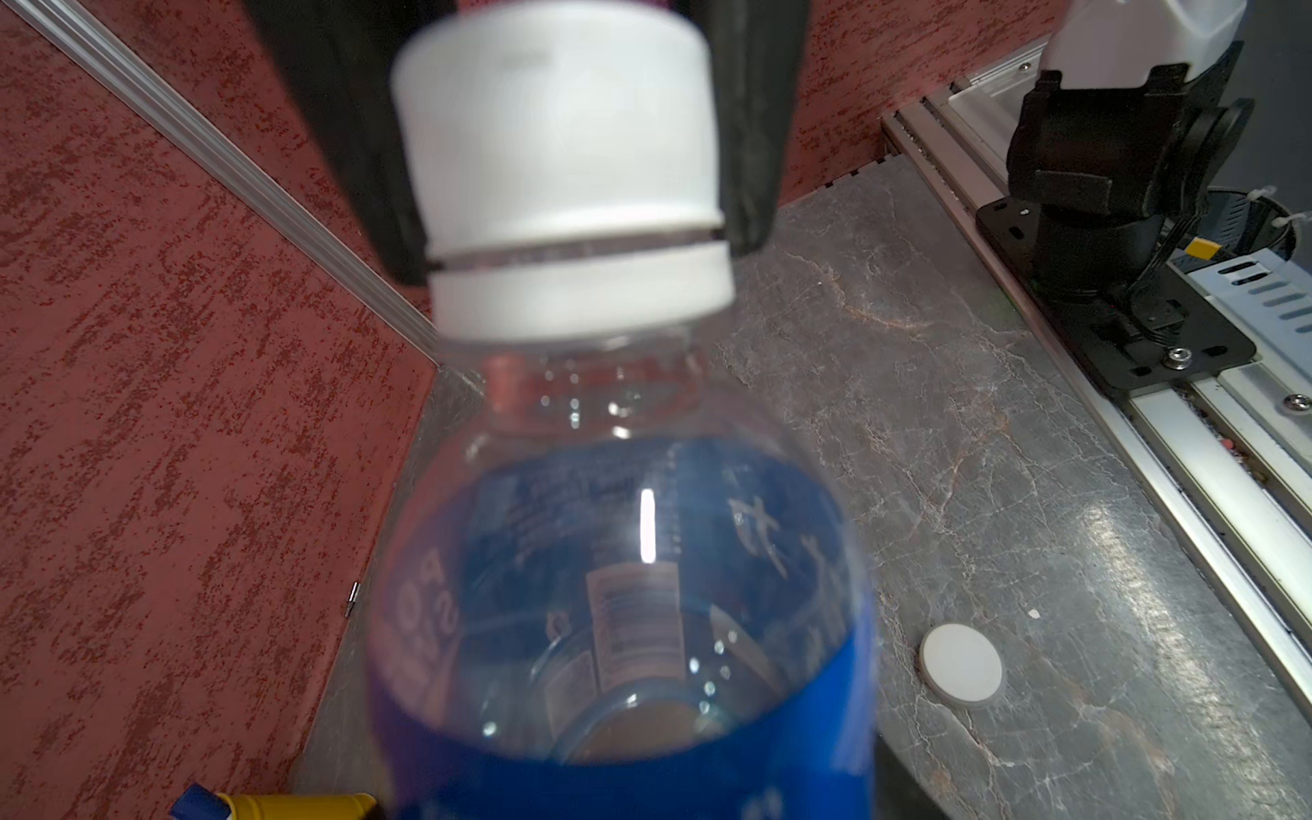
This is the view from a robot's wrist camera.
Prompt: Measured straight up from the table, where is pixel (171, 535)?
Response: 7.0 inches.

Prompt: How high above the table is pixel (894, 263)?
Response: 0.0 inches.

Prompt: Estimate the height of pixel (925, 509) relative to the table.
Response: 0.0 inches.

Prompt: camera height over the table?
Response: 13.5 inches.

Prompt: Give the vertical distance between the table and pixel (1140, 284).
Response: 1.1 inches.

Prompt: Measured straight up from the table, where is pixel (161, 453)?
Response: 8.7 inches.

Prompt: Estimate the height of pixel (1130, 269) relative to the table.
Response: 1.7 inches.

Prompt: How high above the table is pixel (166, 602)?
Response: 6.1 inches.

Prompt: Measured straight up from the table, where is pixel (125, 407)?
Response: 10.3 inches.

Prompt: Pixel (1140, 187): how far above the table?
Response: 4.8 inches.

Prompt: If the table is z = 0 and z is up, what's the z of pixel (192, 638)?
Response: 4.8 inches.

